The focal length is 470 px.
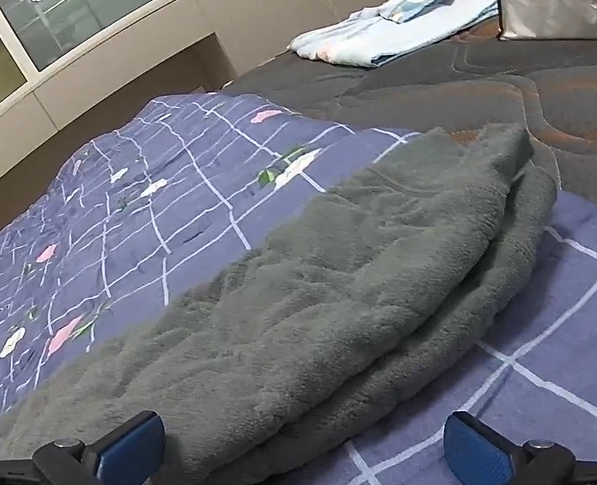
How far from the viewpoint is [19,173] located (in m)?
1.639

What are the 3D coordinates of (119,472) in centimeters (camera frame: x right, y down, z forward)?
(-4.3, 5.3, 9.8)

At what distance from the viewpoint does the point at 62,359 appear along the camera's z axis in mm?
329

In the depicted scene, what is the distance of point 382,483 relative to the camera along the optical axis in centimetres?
14.3

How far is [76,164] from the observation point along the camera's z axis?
3.498 feet

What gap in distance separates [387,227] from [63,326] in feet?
1.028

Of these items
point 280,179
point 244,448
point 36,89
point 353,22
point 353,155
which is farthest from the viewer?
point 36,89

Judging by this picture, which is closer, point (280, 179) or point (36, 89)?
point (280, 179)

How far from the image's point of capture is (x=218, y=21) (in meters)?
1.627

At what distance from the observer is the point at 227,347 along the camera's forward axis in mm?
168

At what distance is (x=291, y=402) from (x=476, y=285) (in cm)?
8.1

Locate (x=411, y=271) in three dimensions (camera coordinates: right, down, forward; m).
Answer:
(0.040, 0.010, 0.167)

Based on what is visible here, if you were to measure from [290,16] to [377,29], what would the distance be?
944 millimetres

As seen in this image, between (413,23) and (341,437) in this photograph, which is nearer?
(341,437)

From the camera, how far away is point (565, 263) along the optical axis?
18.5cm

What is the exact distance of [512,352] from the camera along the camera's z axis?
0.162 metres

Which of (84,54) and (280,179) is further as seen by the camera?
(84,54)

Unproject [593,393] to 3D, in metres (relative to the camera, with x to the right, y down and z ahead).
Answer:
(0.096, 0.046, 0.129)

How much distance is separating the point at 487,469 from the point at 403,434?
6.1 centimetres

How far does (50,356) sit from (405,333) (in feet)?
1.022

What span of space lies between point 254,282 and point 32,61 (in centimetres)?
233.5

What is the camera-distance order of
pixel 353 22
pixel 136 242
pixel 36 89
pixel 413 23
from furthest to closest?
1. pixel 36 89
2. pixel 353 22
3. pixel 413 23
4. pixel 136 242

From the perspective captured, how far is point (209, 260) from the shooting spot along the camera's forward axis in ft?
1.141
